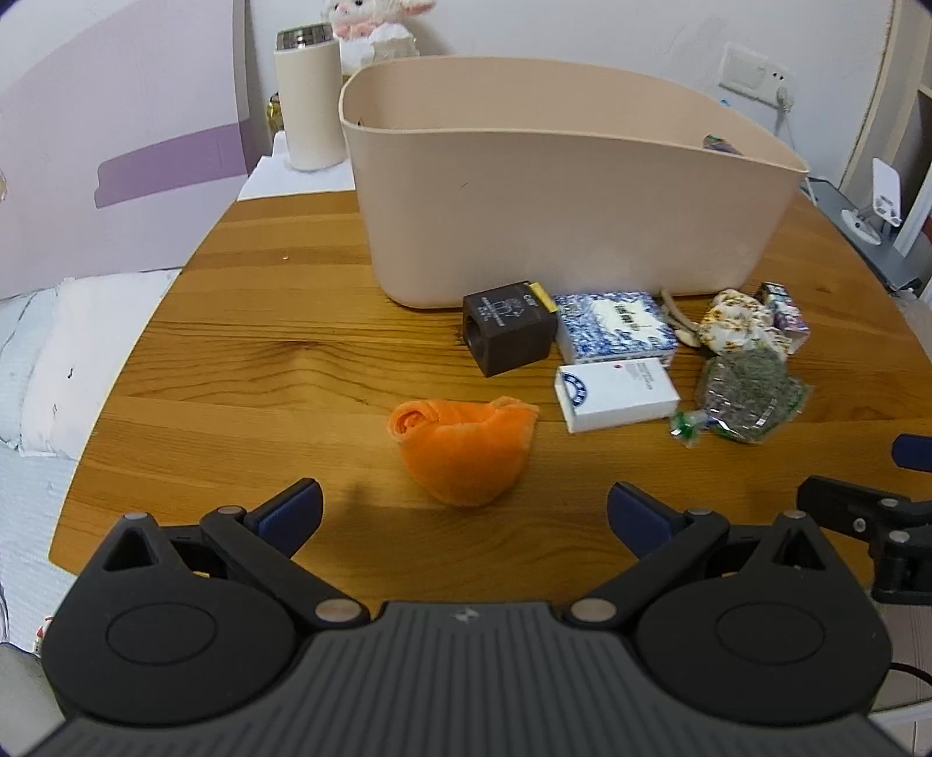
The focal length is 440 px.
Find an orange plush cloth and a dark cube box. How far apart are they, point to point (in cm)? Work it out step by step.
Orange plush cloth: at (464, 450), depth ≈ 17.7 cm
Dark cube box: at (509, 324), depth ≈ 21.2 cm
Difference in the image plane ≈ 6.0 cm
Depth difference = 21.2 - 17.7 = 3.5 cm
Straight-line distance = √(difference in the image plane² + depth difference²) = √(6.0² + 3.5²) = 6.9 cm
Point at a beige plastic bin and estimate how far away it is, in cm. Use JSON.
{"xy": [571, 177], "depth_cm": 18.1}
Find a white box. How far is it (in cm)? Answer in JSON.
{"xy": [600, 395], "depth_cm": 20.7}
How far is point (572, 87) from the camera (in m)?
0.312
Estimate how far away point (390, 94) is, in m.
0.292
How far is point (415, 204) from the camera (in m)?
0.189
